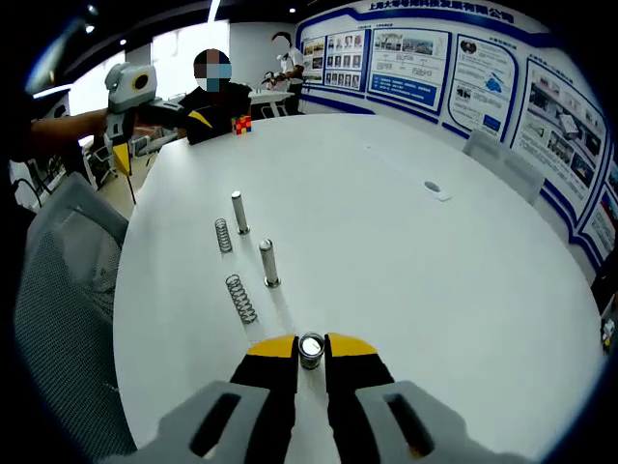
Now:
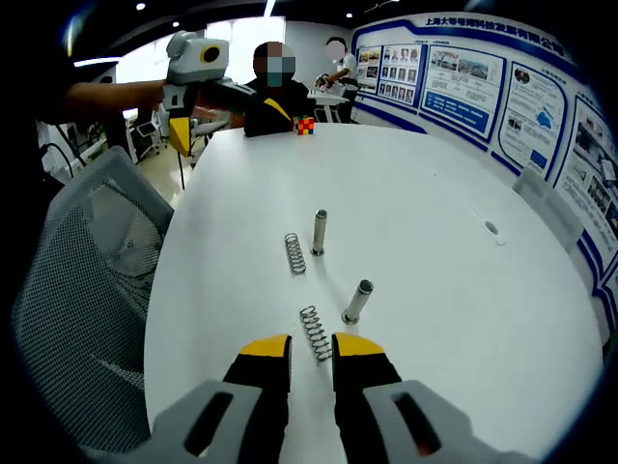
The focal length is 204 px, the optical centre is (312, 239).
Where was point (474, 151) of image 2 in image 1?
[424, 124]
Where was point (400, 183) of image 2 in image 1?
[332, 162]
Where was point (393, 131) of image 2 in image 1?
[332, 116]
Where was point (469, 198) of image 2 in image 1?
[409, 165]
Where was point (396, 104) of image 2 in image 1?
[343, 91]
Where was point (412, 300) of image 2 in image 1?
[341, 262]
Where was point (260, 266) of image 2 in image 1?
[200, 254]
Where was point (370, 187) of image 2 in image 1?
[301, 170]
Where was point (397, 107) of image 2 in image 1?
[344, 94]
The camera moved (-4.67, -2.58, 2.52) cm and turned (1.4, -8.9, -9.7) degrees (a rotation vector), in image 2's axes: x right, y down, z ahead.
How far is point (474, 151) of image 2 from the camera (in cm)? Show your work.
Same point in image 1: (424, 124)
Lens distortion: too large to triangulate
Depth ≈ 154.0 cm
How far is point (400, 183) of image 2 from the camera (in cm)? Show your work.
Same point in image 1: (332, 162)
Lens distortion: too large to triangulate
Depth ≈ 38.9 cm
